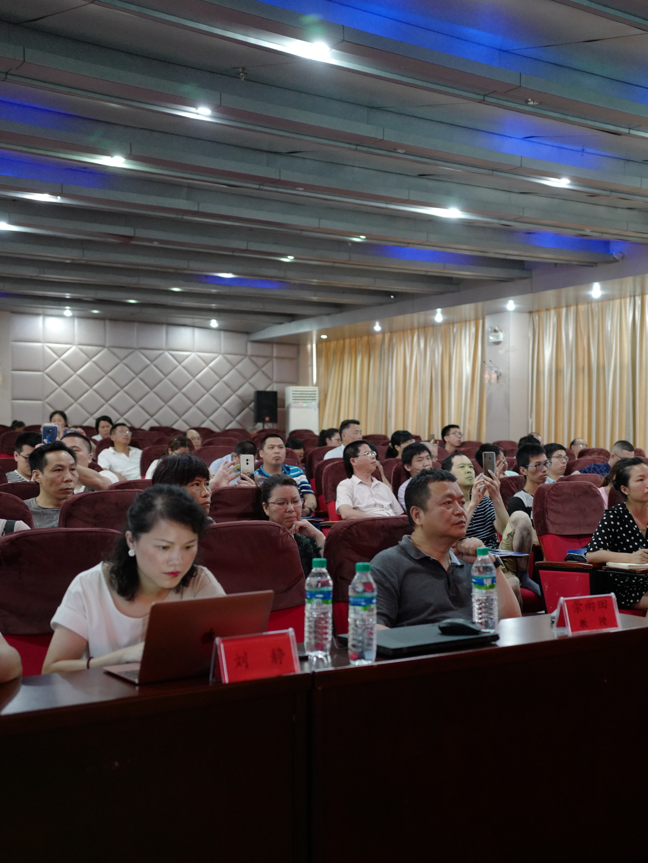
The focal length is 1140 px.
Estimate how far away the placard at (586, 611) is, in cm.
306.2
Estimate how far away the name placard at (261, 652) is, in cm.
242.4
